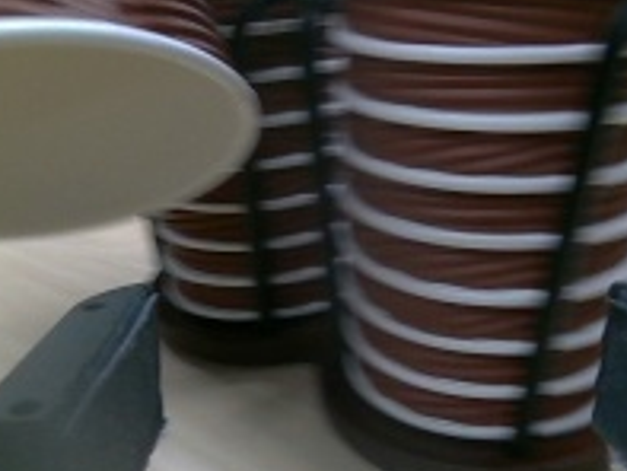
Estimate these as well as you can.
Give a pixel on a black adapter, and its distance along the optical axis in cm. The camera can't see the black adapter from here.
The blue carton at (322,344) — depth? No blue carton in view, so I can't say.
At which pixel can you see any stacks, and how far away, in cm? (488,224), 16.3 cm
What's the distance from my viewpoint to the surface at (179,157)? 15.4 cm.
